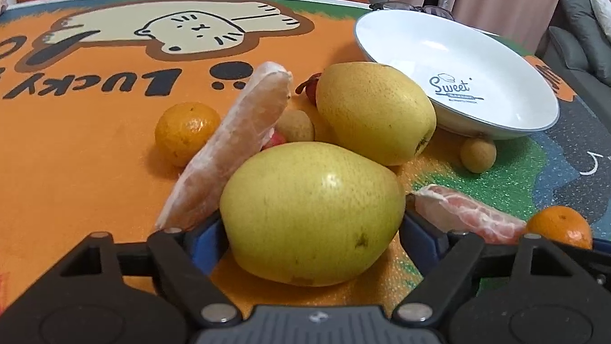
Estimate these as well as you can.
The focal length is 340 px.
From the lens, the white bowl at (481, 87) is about 31.0 cm away.
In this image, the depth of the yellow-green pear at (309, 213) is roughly 10.9 cm.
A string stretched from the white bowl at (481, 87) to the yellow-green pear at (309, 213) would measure 27.3 cm.
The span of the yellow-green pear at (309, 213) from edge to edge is 6.8 cm.
